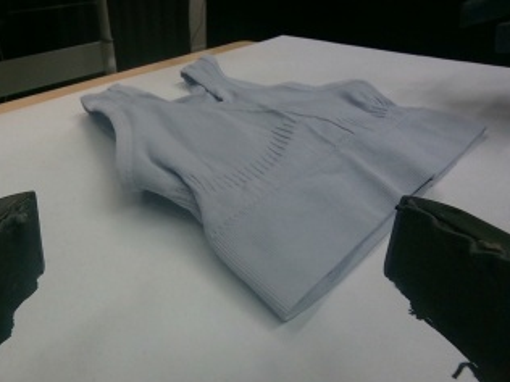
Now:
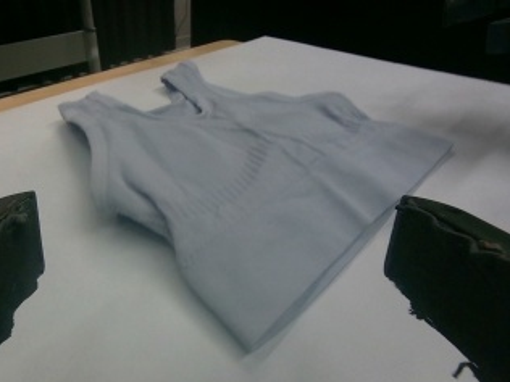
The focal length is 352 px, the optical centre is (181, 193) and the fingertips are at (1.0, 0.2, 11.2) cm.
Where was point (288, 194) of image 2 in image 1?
[316, 170]
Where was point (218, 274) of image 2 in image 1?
[248, 244]
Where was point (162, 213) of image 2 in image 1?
[188, 187]
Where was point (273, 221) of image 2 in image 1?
[303, 195]
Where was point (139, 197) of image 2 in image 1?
[165, 172]
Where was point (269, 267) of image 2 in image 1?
[301, 238]
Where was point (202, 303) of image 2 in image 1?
[232, 275]
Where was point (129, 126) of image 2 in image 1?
[153, 110]
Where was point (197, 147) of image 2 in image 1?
[221, 128]
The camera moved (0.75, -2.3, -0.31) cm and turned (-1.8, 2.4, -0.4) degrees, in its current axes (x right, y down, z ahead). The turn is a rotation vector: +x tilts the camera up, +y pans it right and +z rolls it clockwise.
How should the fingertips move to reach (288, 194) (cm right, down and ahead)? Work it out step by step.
Same point in image 1: (316, 170)
Lens distortion: small
Without the rotation = (316, 170) rotated by (1.8, -2.4, 0.4) degrees = (300, 160)
Disparity in y = 160 − 194 = -34 px
Pixels from centre = 160 − 193 = -33 px
Depth = (focal length × move down − pixels from centre × move ahead) ÷ disparity = (352 × (-2.3) − (-33) × (-0.31)) ÷ (-34) = (-809.6 − 10.23) ÷ (-34) = -819.83 ÷ (-34) = 24.1 cm
Right of the camera = (x − centre x) × depth ÷ focal length = (288 − 181) × 24.1 ÷ 352 = 7.3 cm
Down from the camera = (y − centre y) × depth ÷ focal length = (194 − 193) × 24.1 ÷ 352 = 0.1 cm
From the fingertips = (right, down, depth) − fingertips = (7.3, 0.1, 24.1) − (1.0, 0.2, 11.2) = (6.3, -0.1, 12.9) cm
Between the fingers? no
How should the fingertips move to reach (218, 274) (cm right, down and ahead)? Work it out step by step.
Same point in image 1: (248, 244)
Lens distortion: small
Without the rotation = (248, 244) rotated by (1.8, -2.4, 0.4) degrees = (232, 233)
Disparity in y = 233 − 274 = -41 px
Pixels from centre = 233 − 193 = 40 px
Depth = (focal length × move down − pixels from centre × move ahead) ÷ disparity = (352 × (-2.3) − 40 × (-0.31)) ÷ (-41) = (-809.6 − (-12.4)) ÷ (-41) = -797.2 ÷ (-41) = 19.4 cm
Right of the camera = (x − centre x) × depth ÷ focal length = (218 − 181) × 19.4 ÷ 352 = 2.0 cm
Down from the camera = (y − centre y) × depth ÷ focal length = (274 − 193) × 19.4 ÷ 352 = 4.5 cm
From the fingertips = (right, down, depth) − fingertips = (2.0, 4.5, 19.4) − (1.0, 0.2, 11.2) = (1.0, 4.3, 8.2) cm
Between the fingers? no
